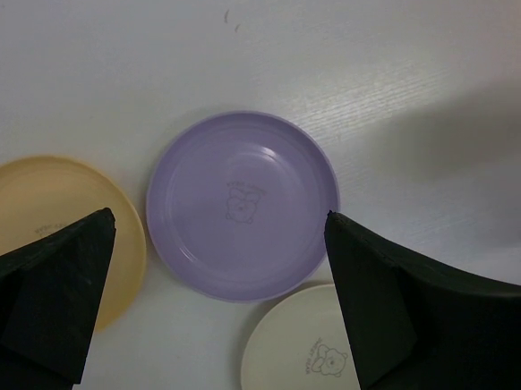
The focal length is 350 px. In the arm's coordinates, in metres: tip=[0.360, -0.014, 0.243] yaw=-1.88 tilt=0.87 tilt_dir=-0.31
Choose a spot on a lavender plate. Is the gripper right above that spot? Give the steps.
Lavender plate: at (243, 191)
Where the gripper would land: (229, 194)
Gap right in the image ≈ 0.015 m
Gap up in the image ≈ 0.003 m
Image right, in the arm's axes = (cos(yaw), sin(yaw)) = (cos(-1.88), sin(-1.88)) = (-0.304, -0.953)
Image up, in the arm's axes = (-sin(yaw), cos(yaw)) = (0.953, -0.304)
Move = gap right × image right + gap up × image up = 0.015 × (-0.304, -0.953) + 0.003 × (0.953, -0.304) = (-0.002, -0.015) m
Target = tip + move = (0.360, -0.014) + (-0.002, -0.015) = (0.358, -0.029) m
Length of the move = √((-0.002)² + (-0.015)²) = 0.015 m
Lined up (within 0.02 m)? 0.015 < 0.02, so yes
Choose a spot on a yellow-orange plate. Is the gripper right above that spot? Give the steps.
Yellow-orange plate: at (32, 196)
Where the gripper would land: (229, 194)
Gap right in the image ≈ -0.210 m
Gap up in the image ≈ -0.001 m
Image right, in the arm's axes = (cos(yaw), sin(yaw)) = (cos(-1.88), sin(-1.88)) = (-0.304, -0.953)
Image up, in the arm's axes = (-sin(yaw), cos(yaw)) = (0.953, -0.304)
Move = gap right × image right + gap up × image up = -0.210 × (-0.304, -0.953) + (-0.001) × (0.953, -0.304) = (0.063, 0.200) m
Target = tip + move = (0.360, -0.014) + (0.063, 0.200) = (0.423, 0.186) m
Length of the move = √(0.063² + 0.200²) = 0.210 m
Lined up (within 0.02 m)? 0.210 ≥ 0.02, so no
